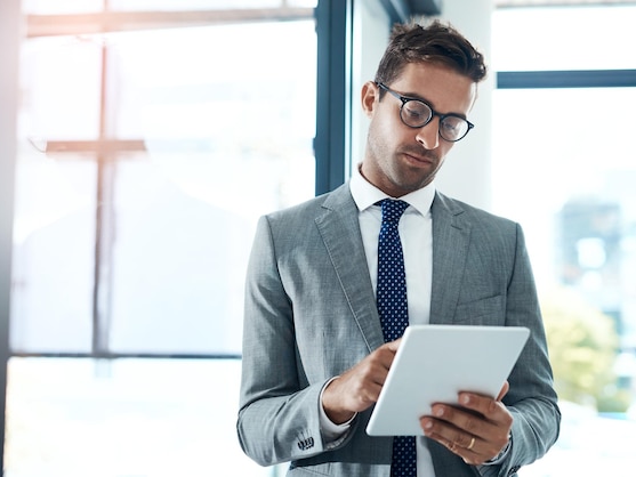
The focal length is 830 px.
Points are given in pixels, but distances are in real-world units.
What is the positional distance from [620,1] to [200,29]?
2288 mm

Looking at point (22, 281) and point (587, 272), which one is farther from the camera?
point (587, 272)

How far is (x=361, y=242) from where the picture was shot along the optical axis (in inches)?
60.5

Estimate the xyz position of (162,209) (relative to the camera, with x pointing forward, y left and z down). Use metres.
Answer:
(1.70, 0.32, -0.06)

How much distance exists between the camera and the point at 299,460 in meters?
1.47

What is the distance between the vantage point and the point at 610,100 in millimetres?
3434

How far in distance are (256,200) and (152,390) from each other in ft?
1.93

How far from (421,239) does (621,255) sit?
6.90 feet

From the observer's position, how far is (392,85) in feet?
5.34

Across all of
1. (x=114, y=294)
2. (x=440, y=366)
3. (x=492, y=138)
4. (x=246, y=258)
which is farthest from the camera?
(x=492, y=138)

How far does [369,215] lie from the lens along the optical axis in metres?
1.60

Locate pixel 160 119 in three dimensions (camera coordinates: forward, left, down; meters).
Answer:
(1.70, 0.32, -0.25)

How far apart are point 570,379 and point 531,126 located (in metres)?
1.07

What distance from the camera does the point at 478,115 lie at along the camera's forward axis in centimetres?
326

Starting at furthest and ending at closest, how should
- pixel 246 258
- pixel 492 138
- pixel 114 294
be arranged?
pixel 492 138 → pixel 246 258 → pixel 114 294

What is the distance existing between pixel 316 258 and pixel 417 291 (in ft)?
0.63

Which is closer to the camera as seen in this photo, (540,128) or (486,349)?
(486,349)

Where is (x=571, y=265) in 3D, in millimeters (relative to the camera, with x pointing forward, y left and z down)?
(3414, -1051, 111)

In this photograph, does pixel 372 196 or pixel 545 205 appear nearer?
pixel 372 196

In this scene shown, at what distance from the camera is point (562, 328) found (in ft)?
11.2

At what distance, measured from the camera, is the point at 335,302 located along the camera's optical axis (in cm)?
147

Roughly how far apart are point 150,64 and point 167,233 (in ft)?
1.13

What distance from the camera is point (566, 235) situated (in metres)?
3.42
